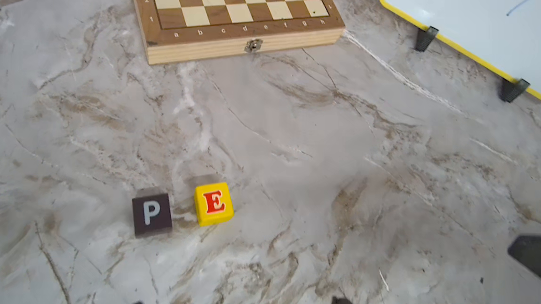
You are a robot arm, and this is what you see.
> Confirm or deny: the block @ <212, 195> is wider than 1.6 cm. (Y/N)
Y
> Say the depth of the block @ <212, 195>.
27.5 cm
